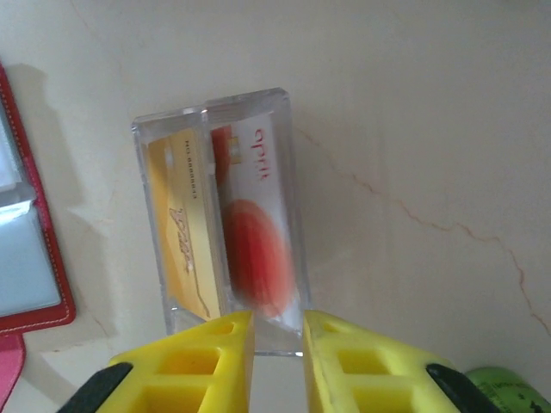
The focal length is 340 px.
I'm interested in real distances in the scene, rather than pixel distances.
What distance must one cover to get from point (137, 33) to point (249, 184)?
0.115 metres

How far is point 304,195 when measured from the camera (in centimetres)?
18.6

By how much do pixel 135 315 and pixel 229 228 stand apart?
101mm

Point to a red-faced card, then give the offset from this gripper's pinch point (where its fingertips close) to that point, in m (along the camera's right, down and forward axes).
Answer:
[259,241], offset (-0.007, -0.020, 0.041)

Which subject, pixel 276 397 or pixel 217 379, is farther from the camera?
pixel 276 397

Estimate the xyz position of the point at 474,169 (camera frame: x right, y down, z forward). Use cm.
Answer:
(10.8, -2.0, 18.0)

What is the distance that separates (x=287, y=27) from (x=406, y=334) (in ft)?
0.596

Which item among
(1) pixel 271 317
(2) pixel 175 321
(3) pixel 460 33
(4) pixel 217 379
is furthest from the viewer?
(2) pixel 175 321

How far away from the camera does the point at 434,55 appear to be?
0.173m

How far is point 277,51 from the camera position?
0.581 feet

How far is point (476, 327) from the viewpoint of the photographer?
191mm

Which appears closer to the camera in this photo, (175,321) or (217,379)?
(217,379)

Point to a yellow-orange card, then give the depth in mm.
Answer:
(182,241), 163 mm

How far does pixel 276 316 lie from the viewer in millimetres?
137

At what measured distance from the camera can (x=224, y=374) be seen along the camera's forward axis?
0.060 metres

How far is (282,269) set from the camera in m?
0.131

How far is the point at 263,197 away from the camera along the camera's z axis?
13.0 centimetres

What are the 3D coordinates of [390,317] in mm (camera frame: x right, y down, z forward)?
(67, 64, 193)
